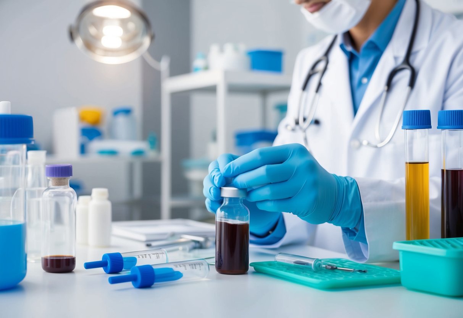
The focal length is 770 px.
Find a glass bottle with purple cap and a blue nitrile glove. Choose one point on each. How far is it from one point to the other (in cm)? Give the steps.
Glass bottle with purple cap: pixel (58, 220), depth ~ 91.4 cm
Blue nitrile glove: pixel (297, 185), depth ~ 91.7 cm
Gap in the image plane ~ 28.7 cm
Depth gap = 91.7 - 91.4 = 0.3 cm
Total distance = sqrt(gap in the image plane**2 + depth gap**2) = sqrt(28.7**2 + 0.3**2) = 28.7 cm
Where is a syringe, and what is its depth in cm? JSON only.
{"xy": [163, 274], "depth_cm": 83.9}
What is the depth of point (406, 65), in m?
1.214
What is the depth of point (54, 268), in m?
0.901
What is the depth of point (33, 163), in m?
1.030
